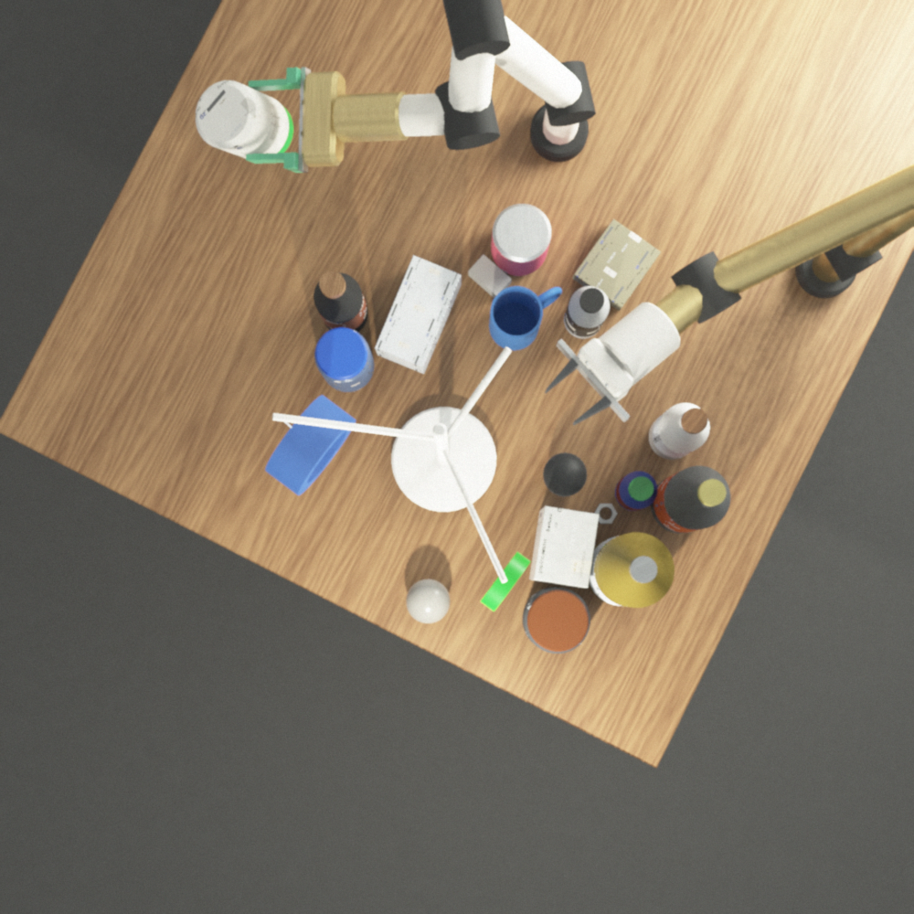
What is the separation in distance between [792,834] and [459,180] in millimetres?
1415

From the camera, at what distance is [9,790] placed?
10.067 feet

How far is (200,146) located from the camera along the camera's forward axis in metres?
2.296

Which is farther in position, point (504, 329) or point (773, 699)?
point (773, 699)

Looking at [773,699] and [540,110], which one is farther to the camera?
[773,699]

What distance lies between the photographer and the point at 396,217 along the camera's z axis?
2.288 meters

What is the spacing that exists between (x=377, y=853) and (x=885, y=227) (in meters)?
1.552

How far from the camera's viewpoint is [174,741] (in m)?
3.074

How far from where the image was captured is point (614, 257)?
2.254 metres

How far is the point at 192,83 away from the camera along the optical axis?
2.302 metres

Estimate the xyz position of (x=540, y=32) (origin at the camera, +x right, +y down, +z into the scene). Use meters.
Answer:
(0.111, -0.565, 2.306)

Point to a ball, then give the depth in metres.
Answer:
(565, 474), 2.206 metres

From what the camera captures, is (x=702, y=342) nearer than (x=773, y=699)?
Yes

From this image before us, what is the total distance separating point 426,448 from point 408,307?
18.6 centimetres

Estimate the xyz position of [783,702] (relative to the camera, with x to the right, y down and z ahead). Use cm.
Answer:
(58.0, 43.5, 307.6)

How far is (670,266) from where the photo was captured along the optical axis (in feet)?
7.489

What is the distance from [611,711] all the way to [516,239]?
0.619 metres

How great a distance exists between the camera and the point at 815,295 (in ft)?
7.438
